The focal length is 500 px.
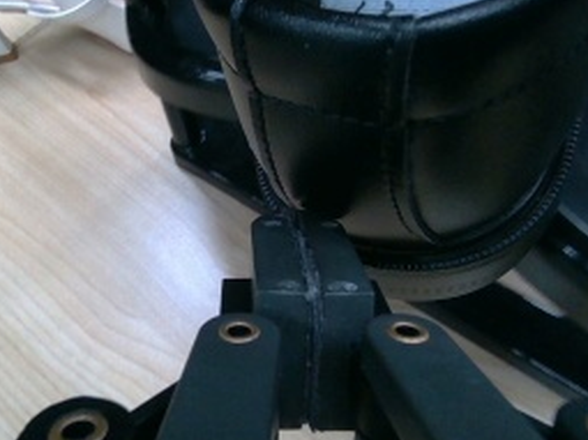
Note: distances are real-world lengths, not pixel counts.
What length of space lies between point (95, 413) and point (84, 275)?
0.227m

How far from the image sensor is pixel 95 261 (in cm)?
27.0

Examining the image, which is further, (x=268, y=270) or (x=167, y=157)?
(x=167, y=157)

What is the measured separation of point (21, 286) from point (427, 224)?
24.3cm

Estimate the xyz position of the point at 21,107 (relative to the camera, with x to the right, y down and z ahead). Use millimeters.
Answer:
(-189, -79, 333)

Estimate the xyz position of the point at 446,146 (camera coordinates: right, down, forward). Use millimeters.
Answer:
(24, -12, 81)

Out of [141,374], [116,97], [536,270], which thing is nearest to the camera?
[536,270]

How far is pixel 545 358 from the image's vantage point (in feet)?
0.734

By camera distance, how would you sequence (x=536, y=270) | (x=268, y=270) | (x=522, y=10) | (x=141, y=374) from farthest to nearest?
(x=141, y=374), (x=536, y=270), (x=268, y=270), (x=522, y=10)

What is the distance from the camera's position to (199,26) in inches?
7.83

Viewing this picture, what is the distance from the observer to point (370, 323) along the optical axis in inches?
3.04

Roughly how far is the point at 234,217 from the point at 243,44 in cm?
20.6

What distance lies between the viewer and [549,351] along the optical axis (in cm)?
22.5

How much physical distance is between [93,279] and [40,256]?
3.8 centimetres

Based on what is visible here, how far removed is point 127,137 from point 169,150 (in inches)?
1.25

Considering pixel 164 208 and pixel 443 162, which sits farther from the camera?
pixel 164 208

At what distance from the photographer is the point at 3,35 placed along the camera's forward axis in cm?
35.1

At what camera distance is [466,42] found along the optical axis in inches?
2.64

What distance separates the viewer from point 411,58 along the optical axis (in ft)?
0.225

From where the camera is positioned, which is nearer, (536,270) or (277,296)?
(277,296)

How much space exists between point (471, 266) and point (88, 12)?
0.927ft

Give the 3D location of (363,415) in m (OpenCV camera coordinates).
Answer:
(0.011, 0.031, 0.079)

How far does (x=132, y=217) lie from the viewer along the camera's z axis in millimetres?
284
